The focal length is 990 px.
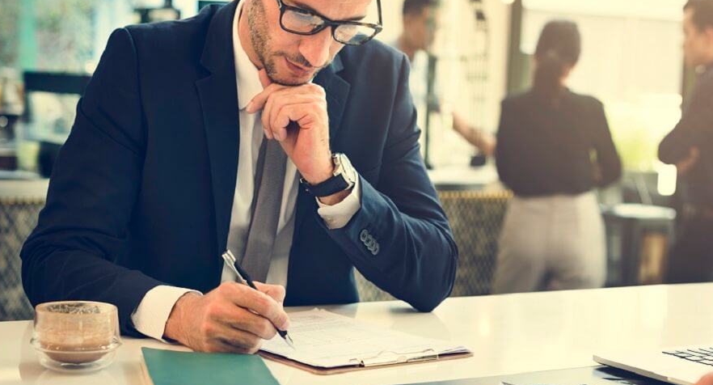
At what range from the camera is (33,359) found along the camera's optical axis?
1.34 meters

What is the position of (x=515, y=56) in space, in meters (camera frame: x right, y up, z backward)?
(0.87, 0.74, -5.42)

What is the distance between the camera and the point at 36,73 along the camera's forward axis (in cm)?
453

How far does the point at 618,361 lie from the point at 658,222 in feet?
13.9

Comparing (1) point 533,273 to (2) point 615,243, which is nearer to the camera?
(1) point 533,273

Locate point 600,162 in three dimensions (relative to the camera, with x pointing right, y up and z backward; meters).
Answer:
(1.01, 0.13, -4.14)

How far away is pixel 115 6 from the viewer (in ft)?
15.3

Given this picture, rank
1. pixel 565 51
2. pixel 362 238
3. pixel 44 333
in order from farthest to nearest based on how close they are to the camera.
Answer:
pixel 565 51
pixel 362 238
pixel 44 333

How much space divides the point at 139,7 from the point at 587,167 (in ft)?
7.11

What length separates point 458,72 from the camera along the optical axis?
5.22 meters

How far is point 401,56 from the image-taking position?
2050mm

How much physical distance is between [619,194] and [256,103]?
4328mm

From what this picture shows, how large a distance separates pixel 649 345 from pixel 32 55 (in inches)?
146

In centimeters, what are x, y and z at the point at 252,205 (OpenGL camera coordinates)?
(-19, -2, -185)

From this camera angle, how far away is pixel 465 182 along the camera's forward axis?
4.93 metres

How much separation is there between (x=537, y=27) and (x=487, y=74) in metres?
0.39

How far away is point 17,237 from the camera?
12.7 feet

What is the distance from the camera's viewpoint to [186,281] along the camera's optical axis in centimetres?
181

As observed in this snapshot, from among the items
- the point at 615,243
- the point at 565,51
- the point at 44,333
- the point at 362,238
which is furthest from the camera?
the point at 615,243

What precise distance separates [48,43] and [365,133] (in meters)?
3.10

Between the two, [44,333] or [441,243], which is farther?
[441,243]

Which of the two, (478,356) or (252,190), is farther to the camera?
(252,190)

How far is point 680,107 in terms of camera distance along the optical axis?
5452 millimetres
